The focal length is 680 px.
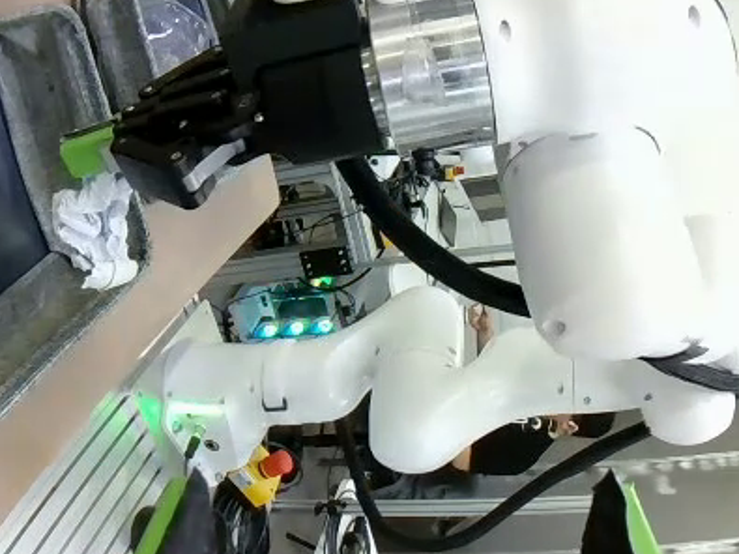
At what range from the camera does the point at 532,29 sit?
0.282 meters

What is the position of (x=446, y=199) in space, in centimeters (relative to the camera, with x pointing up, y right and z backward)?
(30.2, 29.6, -261.3)

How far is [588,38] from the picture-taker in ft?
0.905

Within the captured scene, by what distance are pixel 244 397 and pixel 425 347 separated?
9.57 inches

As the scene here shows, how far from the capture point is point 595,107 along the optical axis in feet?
0.962

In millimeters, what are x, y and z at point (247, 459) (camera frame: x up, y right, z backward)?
(-255, -172, -924)

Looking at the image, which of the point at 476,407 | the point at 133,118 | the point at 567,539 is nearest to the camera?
the point at 133,118

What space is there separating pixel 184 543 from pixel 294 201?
2024mm

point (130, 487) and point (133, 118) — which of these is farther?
point (130, 487)

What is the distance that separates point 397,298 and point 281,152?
1.906 ft

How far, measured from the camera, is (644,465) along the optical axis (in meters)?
3.372

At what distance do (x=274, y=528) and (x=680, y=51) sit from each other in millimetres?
1080

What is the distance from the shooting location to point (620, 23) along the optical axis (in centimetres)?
27.1

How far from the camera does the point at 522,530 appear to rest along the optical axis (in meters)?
3.174

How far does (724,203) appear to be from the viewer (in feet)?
10.640

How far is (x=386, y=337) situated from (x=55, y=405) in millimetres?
444

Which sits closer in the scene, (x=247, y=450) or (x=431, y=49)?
(x=431, y=49)

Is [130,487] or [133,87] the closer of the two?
[133,87]

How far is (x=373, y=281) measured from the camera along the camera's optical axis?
206.5cm

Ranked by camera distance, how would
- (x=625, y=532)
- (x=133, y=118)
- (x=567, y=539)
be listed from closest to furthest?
1. (x=625, y=532)
2. (x=133, y=118)
3. (x=567, y=539)

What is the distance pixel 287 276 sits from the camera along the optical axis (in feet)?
6.796

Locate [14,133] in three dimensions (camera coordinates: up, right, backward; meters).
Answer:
(0.115, -0.274, -0.472)

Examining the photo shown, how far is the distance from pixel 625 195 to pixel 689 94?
0.191 feet
